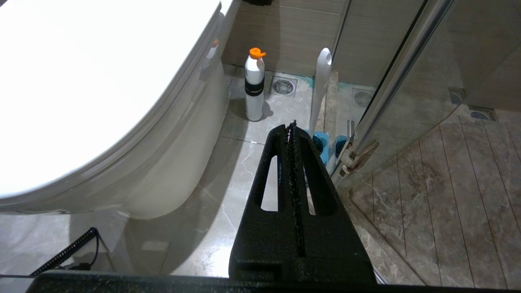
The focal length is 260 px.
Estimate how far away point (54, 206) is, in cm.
34.1
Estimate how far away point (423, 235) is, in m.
0.674
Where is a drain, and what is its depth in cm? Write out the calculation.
Location: (283, 86)
Opposite edges: (272, 87), (294, 87)
Size in pixels = 294 - 272 = 22 px
Actual size ~ 8.1 cm
Distance = focal length * actual size / size in pixels = 260 * 8.1 / 22 = 95.7 cm
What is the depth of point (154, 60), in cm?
41.7
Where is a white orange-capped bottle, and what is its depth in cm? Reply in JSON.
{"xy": [254, 66], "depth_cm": 71.5}
